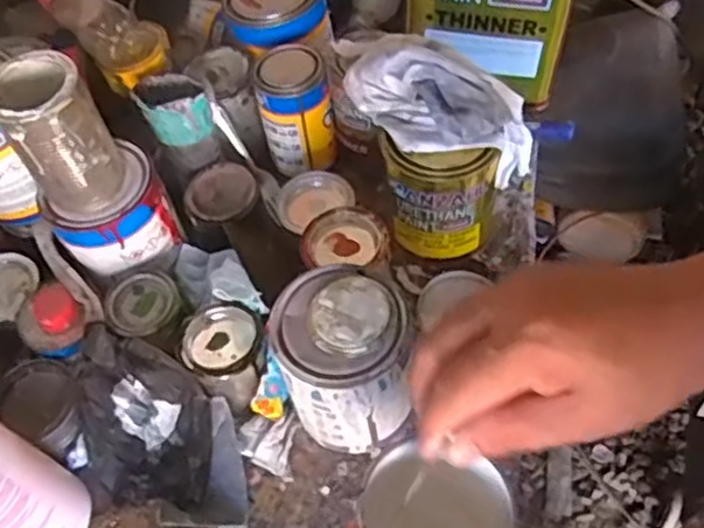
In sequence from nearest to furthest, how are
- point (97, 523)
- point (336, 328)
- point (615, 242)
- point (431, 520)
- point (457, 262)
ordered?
1. point (431, 520)
2. point (336, 328)
3. point (97, 523)
4. point (457, 262)
5. point (615, 242)

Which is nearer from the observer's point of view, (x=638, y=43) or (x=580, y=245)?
(x=638, y=43)

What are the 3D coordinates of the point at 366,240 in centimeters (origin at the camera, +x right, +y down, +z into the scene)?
(1.2, -2.1, 65.2)

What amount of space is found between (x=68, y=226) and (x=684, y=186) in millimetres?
1656

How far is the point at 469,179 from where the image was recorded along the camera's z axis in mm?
642

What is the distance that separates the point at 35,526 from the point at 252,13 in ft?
1.65

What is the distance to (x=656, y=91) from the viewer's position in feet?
4.51

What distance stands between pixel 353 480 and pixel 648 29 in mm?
1153

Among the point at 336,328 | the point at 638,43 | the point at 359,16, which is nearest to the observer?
the point at 336,328

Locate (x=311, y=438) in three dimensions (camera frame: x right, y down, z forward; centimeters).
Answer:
(-3.5, 15.0, 64.8)

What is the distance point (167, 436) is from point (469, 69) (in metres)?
0.40

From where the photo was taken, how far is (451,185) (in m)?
0.63

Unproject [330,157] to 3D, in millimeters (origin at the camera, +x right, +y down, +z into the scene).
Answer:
(-22, -111, 778)

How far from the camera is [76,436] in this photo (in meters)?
0.62

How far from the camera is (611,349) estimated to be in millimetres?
308

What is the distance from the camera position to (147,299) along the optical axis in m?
0.66

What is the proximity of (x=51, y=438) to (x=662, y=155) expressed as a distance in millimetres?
1134

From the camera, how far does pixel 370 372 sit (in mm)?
534

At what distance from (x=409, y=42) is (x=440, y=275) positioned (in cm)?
21.4

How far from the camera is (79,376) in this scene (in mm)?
620

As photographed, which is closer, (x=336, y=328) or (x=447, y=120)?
(x=336, y=328)

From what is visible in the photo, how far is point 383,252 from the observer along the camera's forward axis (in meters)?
0.64
